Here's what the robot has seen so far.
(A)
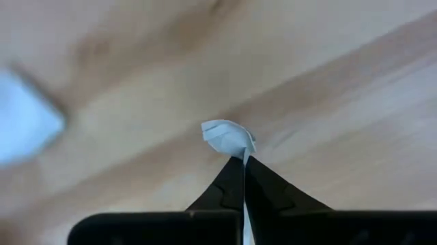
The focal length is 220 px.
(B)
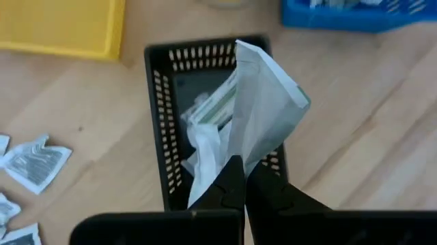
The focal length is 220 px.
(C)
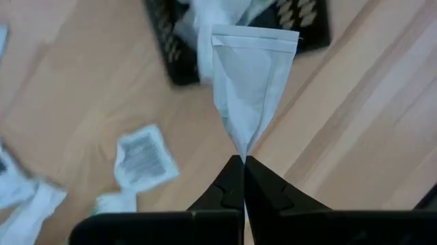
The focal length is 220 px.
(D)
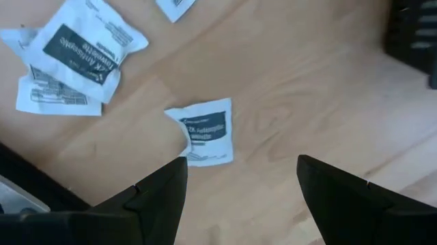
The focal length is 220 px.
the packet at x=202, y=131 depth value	17 centimetres
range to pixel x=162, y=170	9 centimetres
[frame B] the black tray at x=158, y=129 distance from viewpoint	19 centimetres
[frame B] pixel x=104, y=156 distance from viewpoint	23 centimetres
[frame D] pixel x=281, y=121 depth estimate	17 centimetres
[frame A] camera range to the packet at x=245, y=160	10 centimetres
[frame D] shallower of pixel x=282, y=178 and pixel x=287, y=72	pixel x=287, y=72
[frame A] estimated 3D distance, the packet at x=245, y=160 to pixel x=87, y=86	8 centimetres
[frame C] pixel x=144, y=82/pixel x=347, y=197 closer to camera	pixel x=144, y=82
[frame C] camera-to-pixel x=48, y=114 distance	17 centimetres
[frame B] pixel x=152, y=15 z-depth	24 centimetres
